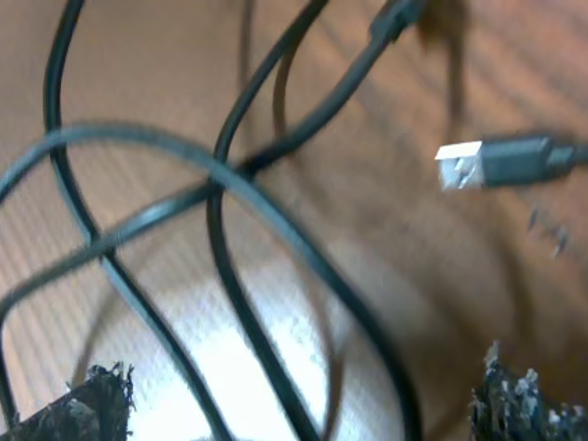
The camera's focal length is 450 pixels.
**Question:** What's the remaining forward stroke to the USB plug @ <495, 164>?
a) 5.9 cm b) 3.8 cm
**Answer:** a

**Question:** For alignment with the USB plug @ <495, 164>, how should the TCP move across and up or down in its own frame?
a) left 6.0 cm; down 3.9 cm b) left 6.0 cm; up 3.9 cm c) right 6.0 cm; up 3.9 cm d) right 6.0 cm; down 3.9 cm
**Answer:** c

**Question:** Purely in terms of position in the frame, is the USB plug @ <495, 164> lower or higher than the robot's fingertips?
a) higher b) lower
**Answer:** a

